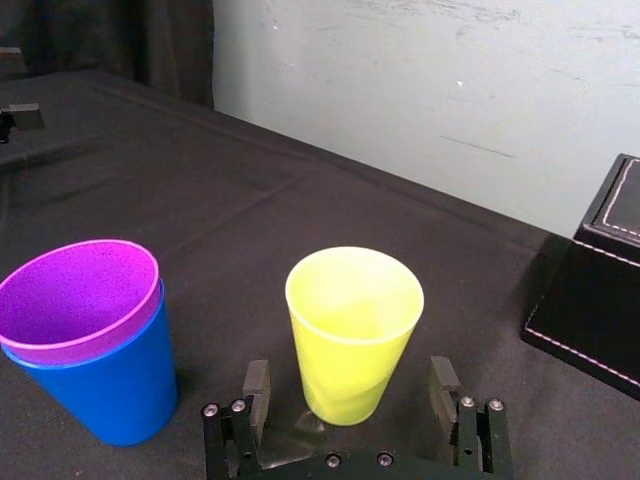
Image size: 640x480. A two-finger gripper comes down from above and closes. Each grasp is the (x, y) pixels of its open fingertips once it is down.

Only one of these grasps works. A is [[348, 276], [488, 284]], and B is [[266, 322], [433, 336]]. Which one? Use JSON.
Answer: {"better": "B", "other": "finger_hits_object"}

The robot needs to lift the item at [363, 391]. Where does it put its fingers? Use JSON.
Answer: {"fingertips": [[267, 319], [434, 341]]}

